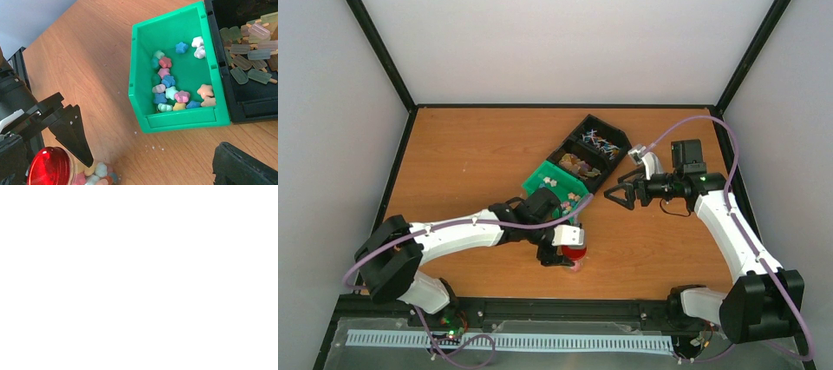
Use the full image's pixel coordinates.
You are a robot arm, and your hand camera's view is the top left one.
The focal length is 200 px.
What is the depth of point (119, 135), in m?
0.352
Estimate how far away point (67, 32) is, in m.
0.631
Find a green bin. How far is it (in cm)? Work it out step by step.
Location: (139, 56)
Edge pixels: (159, 15), (184, 129)
Size in pixels = √((184 − 159)² + (129 − 15)²) = 117 px
Physical size ≈ 18.4 cm
Distance from the camera = focal length × physical size / size in pixels = 200 × 18.4 / 117 = 31.5 cm
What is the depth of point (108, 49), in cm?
48.3
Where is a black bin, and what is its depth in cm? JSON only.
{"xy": [260, 106], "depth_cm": 22.4}
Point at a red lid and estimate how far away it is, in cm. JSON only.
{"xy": [48, 174], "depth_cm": 22.5}
